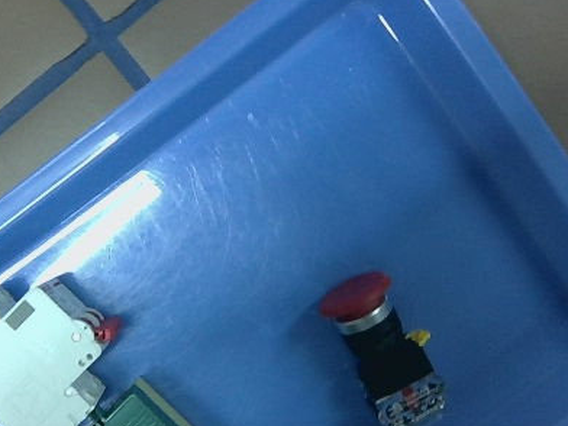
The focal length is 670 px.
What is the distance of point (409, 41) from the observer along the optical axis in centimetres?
32.3

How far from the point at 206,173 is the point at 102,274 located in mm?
71

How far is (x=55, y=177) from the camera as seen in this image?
28.5 cm

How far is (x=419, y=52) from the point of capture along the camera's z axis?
1.054ft

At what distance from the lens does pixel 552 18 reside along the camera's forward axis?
1.128 ft

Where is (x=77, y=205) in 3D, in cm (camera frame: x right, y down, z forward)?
(-9.8, -0.4, 31.3)

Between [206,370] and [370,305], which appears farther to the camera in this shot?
[206,370]

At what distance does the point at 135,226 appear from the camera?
32.3 centimetres

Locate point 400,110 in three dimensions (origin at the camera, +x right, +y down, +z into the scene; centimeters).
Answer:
(5.6, -4.9, 33.4)

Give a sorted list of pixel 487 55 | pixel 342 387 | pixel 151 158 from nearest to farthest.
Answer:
pixel 487 55 → pixel 151 158 → pixel 342 387

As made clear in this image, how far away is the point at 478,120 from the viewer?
317 mm

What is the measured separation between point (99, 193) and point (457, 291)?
18.6 cm

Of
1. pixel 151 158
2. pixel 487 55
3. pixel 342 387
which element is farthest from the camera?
pixel 342 387

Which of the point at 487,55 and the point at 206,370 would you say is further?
the point at 206,370

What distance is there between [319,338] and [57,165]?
154 millimetres

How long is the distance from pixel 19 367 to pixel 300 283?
5.53 inches

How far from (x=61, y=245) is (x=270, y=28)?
0.141 metres

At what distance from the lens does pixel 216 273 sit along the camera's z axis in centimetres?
33.3

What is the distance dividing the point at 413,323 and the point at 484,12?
0.157 meters

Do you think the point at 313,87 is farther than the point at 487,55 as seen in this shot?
Yes

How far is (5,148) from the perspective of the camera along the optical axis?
1.040 ft

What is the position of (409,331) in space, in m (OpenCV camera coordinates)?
(0.064, 0.061, 0.346)

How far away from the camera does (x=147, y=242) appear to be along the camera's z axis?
325 mm
